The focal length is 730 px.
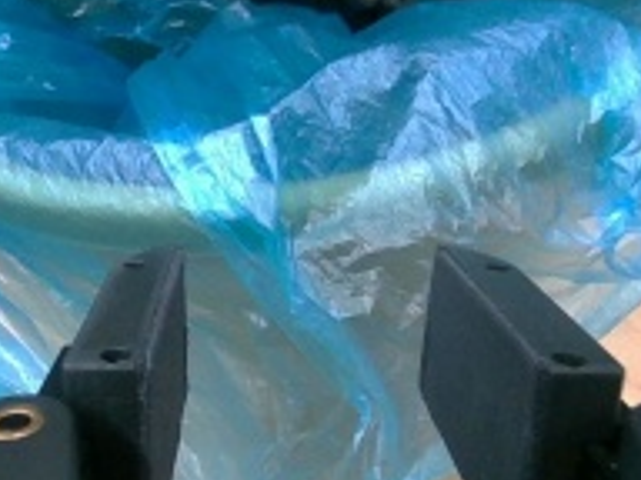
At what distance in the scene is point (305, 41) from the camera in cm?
18.7

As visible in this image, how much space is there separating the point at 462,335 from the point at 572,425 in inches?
0.81

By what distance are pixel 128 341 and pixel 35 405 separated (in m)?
0.012

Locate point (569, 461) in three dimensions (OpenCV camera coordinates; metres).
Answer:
(0.025, 0.023, 0.077)

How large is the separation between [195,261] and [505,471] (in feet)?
0.249

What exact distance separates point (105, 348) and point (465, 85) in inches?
4.01

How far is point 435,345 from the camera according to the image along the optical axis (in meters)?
0.108

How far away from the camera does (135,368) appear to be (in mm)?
71

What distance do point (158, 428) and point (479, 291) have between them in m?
0.042

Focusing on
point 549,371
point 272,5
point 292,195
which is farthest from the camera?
point 272,5

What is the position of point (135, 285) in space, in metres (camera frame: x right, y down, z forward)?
(-0.024, 0.006, 0.090)

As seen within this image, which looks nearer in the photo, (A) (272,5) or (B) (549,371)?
(B) (549,371)

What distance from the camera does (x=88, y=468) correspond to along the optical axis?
0.070m

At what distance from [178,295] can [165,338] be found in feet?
0.037

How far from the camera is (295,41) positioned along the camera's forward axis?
0.187m

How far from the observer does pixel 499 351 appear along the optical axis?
0.275 feet

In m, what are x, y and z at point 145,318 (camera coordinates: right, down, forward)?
(-0.020, 0.009, 0.080)

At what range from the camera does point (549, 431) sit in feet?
0.249

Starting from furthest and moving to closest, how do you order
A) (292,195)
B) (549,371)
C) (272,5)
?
(272,5), (292,195), (549,371)

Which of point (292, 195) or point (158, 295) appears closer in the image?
point (158, 295)

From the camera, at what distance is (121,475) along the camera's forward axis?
73 millimetres

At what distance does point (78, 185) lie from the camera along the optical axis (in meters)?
0.137
